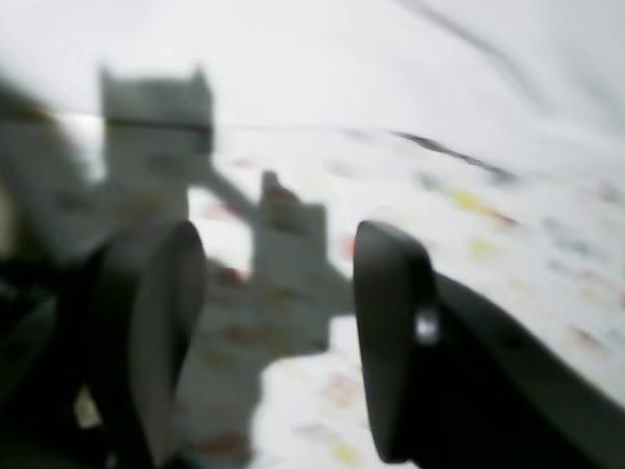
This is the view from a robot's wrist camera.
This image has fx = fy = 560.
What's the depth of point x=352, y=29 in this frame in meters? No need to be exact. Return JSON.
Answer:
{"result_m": 0.24}
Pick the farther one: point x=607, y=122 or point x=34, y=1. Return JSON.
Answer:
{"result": "point x=607, y=122"}
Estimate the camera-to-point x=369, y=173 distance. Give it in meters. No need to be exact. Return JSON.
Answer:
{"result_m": 0.25}
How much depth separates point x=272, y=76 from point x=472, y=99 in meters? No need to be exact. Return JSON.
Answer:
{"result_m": 0.04}
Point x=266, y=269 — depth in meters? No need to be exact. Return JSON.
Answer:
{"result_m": 0.24}
